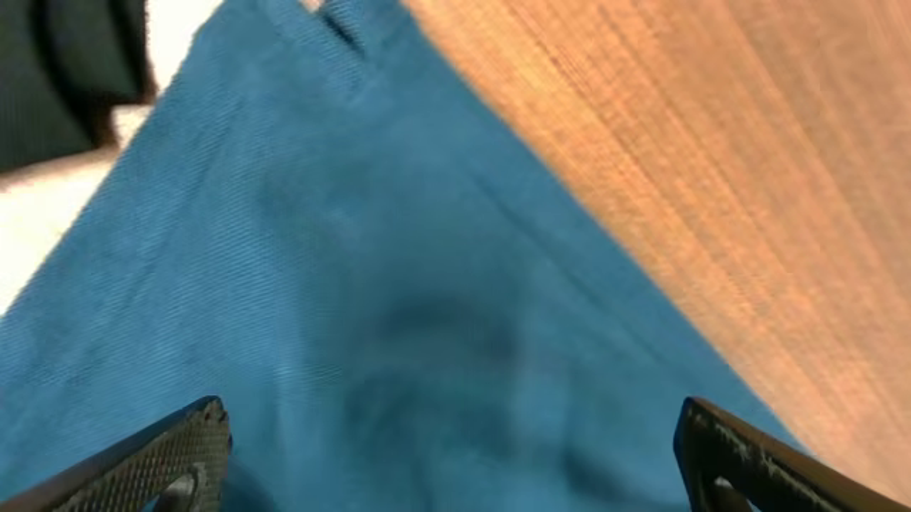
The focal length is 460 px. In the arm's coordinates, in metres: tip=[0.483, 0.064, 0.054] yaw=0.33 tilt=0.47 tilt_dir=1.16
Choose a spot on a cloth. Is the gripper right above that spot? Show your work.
Cloth: pixel (333, 263)
Going straight down, the gripper lands at: (391, 336)
Offset right in the picture: about -0.019 m
Offset up in the picture: about 0.025 m
Picture right, in the arm's axes = (cos(yaw), sin(yaw)) = (cos(0.33), sin(0.33)) = (0.946, 0.324)
Picture up, in the arm's axes = (-sin(yaw), cos(yaw)) = (-0.324, 0.946)
Move = offset right * picture right + offset up * picture up = -0.019 * (0.946, 0.324) + 0.025 * (-0.324, 0.946) = (-0.026, 0.017) m
Target = tip + move = (0.483, 0.064) + (-0.026, 0.017) = (0.457, 0.081) m
Distance to move = sqrt((-0.026)^2 + 0.017^2) = 0.031 m
Lined up (within 0.02 m)? 0.031 >= 0.02, so no
